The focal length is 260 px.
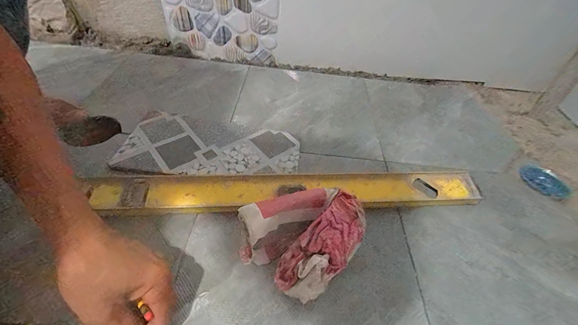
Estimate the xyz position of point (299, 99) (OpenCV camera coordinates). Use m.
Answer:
(0.024, -0.144, 0.600)

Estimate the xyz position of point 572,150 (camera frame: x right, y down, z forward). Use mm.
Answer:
(650, -27, 602)

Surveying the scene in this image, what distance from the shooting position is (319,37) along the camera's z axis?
27.15 inches

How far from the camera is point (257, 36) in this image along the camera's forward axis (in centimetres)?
70.2

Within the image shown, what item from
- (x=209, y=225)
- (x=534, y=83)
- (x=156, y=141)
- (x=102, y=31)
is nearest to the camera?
(x=209, y=225)

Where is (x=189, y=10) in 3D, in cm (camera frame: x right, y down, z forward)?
(-25.2, -38.6, 66.7)

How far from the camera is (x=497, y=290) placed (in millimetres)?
336

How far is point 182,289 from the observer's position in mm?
302

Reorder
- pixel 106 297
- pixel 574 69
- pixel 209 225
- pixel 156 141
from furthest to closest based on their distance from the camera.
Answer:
pixel 574 69 > pixel 156 141 > pixel 209 225 > pixel 106 297

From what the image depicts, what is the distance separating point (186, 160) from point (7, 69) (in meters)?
0.227

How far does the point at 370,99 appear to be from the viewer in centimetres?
63.1

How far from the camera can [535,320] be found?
12.47 inches

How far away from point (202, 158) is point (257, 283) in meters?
0.221

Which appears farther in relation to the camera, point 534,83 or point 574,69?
point 534,83

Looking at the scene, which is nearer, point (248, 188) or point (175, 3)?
point (248, 188)

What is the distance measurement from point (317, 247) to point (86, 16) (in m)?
0.864

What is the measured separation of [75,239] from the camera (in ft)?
0.722

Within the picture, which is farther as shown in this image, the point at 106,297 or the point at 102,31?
the point at 102,31

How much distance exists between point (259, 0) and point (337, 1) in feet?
0.629

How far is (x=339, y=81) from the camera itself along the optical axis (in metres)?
0.667

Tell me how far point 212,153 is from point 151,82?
269mm

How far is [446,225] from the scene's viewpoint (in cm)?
39.6

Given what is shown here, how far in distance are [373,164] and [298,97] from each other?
0.244 metres
